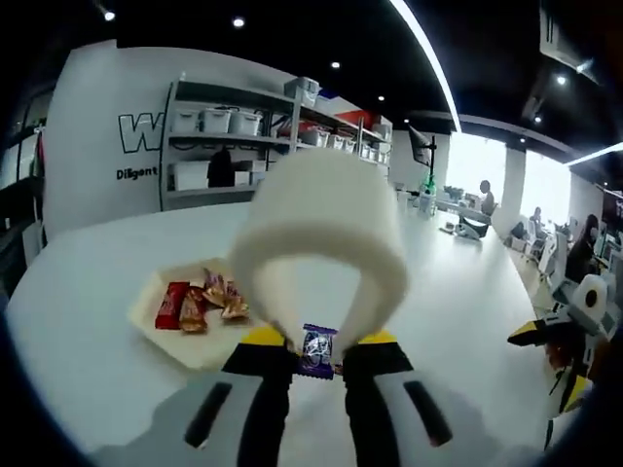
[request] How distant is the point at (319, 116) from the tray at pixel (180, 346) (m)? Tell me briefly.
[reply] My estimate is 3.15 m.
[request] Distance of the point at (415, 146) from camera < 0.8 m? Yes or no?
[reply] No.
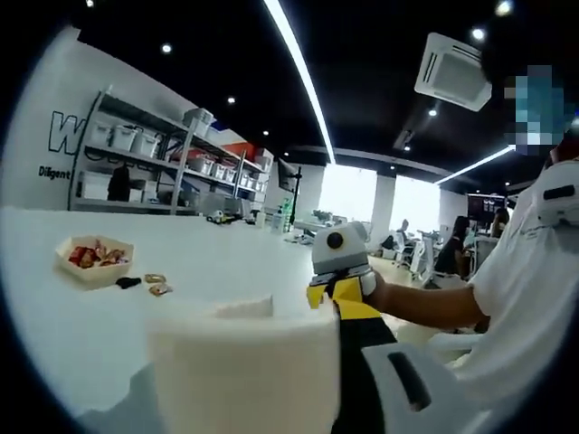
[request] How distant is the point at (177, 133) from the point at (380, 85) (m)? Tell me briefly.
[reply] My estimate is 3.08 m.
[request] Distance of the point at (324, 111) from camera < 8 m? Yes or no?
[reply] Yes.
